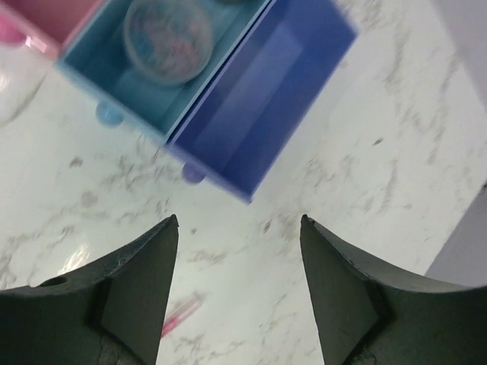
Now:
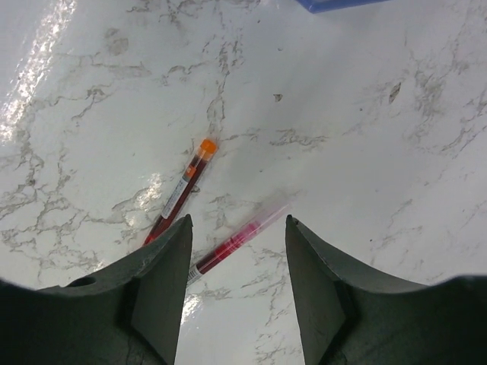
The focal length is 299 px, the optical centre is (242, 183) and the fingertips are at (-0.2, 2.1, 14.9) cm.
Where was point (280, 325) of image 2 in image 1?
out of view
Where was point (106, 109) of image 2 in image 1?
[74, 241]
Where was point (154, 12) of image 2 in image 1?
[116, 184]
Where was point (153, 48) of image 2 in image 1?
[113, 203]
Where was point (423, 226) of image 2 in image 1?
[296, 313]
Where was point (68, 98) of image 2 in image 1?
[47, 234]
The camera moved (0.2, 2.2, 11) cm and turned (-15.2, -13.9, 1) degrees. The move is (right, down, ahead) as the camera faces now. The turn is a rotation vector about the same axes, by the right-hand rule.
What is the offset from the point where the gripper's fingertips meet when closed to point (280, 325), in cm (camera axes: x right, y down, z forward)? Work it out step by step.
In image 1: out of view, so can't triangulate
Estimated depth: about 26.9 cm
Right of the camera = (x - centre x) * depth / focal length = (280 - 242) * 26.9 / 299 = 3.4 cm
Down from the camera = (y - centre y) * depth / focal length = (325 - 183) * 26.9 / 299 = 12.8 cm
Offset = (right, down, depth) - fingertips = (3.4, 12.8, 26.9) - (-0.2, 2.1, 14.9) = (3.6, 10.7, 12.0) cm
Between the fingers? no
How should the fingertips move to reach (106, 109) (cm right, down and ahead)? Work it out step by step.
In image 1: (74, 241)
Lens distortion: small
With the camera's turn undone = (74, 241) rotated by (15.2, 13.9, -1) degrees = (162, 161)
Parallax in x = 162 - 106 = 56 px
Pixels from centre = 162 - 242 = -80 px
Depth = (focal length * move right - pixels from centre * move ahead) / parallax = (299 * 0.2 - (-80) * 11) / 56 = (59.8 - (-880)) / 56 = 939.8 / 56 = 16.8 cm
Right of the camera = (x - centre x) * depth / focal length = (106 - 242) * 16.8 / 299 = -7.6 cm
Down from the camera = (y - centre y) * depth / focal length = (109 - 183) * 16.8 / 299 = -4.2 cm
Offset = (right, down, depth) - fingertips = (-7.6, -4.2, 16.8) - (-0.2, 2.1, 14.9) = (-7.4, -6.3, 1.9) cm
Between the fingers? no
